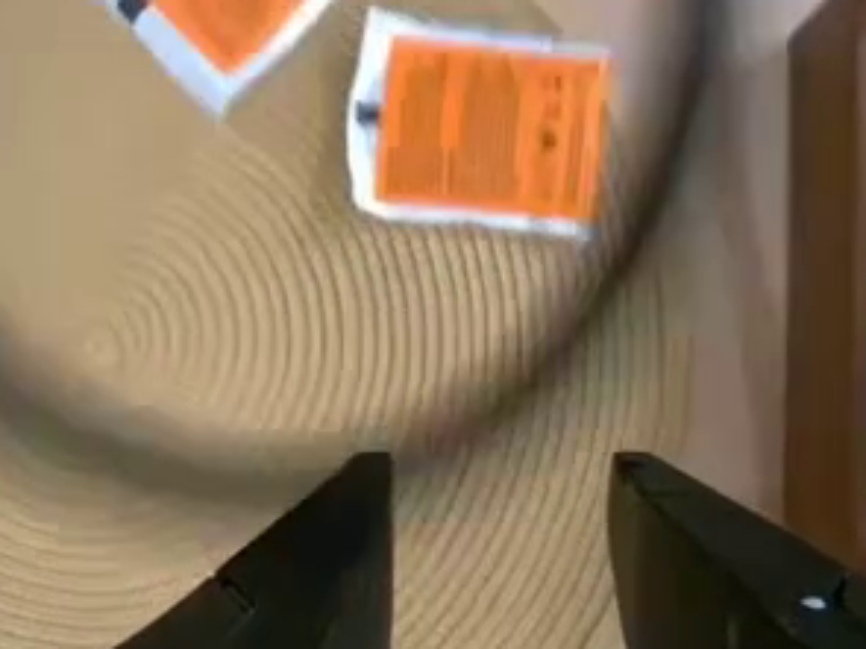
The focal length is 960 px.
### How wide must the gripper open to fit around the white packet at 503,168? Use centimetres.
8.4cm

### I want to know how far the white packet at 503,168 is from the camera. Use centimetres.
30.8cm

